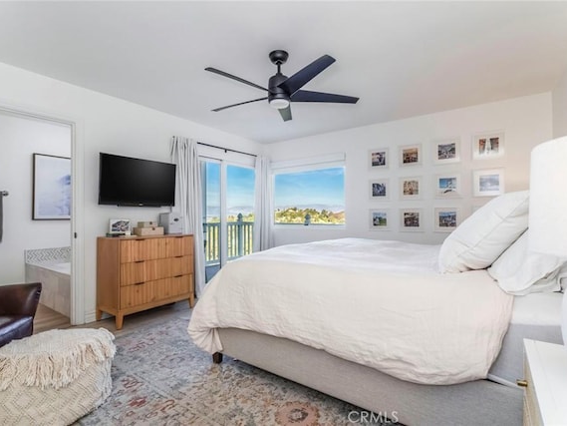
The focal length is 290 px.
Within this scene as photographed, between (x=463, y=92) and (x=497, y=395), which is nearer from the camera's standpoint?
(x=497, y=395)

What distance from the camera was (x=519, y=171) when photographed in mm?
3513

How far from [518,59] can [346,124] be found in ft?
6.97

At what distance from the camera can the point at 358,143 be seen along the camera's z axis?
461cm

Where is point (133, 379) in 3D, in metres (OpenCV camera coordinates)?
(-1.04, 1.15, 1.99)

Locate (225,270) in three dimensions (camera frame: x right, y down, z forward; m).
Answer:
(-0.42, 0.42, 2.12)

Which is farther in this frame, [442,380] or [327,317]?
[327,317]

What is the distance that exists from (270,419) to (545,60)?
3.56 metres

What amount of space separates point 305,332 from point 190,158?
3148 mm

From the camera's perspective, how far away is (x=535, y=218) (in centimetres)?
76

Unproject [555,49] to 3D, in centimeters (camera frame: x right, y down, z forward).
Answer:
(221, -133, 245)

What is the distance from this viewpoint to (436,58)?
2.57m

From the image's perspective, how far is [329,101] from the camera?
271 centimetres

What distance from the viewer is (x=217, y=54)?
245 centimetres

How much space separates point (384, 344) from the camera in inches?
56.2

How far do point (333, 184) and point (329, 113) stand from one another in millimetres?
1353

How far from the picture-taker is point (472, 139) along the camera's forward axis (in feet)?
12.3

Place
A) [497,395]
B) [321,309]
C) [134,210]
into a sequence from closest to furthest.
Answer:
1. [497,395]
2. [321,309]
3. [134,210]

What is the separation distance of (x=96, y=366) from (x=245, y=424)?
36.4 inches

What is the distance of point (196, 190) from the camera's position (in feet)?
13.5

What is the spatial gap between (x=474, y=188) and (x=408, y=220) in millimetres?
890

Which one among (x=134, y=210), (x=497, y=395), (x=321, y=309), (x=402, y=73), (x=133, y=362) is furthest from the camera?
(x=134, y=210)

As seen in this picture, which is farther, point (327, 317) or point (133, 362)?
point (133, 362)
